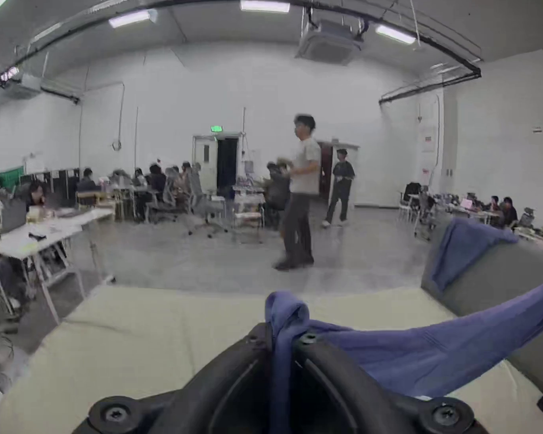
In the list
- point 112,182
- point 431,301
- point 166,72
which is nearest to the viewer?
point 431,301

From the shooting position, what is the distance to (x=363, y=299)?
1.105 meters

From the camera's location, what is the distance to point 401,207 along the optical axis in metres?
5.851

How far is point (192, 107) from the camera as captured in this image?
19.942ft

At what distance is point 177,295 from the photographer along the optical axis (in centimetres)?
106.3

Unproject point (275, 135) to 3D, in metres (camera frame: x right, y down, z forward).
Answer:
(0.109, -2.438, 6.494)

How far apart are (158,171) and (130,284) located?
2870 millimetres

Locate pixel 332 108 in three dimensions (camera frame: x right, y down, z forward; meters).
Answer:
(1.874, -3.410, 6.411)

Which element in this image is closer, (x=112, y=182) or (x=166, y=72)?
(x=112, y=182)

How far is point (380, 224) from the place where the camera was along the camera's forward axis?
17.061 ft

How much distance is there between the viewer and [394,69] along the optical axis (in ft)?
20.032

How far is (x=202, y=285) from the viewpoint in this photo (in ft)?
6.979

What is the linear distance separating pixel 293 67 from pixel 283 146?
2.628 meters

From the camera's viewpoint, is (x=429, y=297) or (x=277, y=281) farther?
(x=277, y=281)

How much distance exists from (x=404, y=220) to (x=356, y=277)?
14.393 feet

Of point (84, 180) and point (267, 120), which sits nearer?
point (84, 180)

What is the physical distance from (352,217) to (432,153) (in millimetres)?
3831

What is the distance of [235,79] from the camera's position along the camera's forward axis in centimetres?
599.6

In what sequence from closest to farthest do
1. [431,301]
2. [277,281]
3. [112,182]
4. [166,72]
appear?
[431,301] → [277,281] → [112,182] → [166,72]

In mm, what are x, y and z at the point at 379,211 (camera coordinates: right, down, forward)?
(3596, -206, 6990)

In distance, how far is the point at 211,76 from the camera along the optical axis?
5907mm

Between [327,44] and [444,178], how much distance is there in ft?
18.653

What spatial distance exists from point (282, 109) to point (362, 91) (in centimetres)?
278.1
